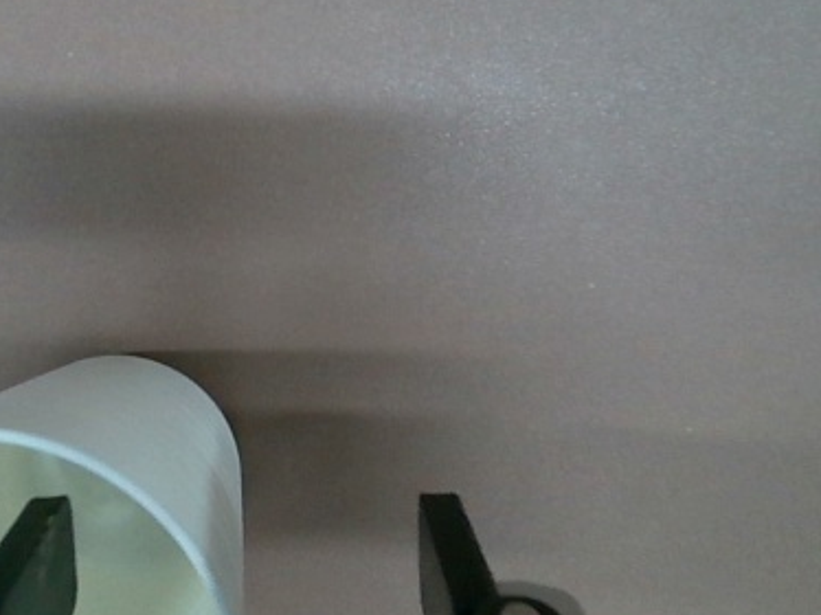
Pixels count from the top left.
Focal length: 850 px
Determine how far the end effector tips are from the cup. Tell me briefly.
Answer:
Looks like 1.6in.
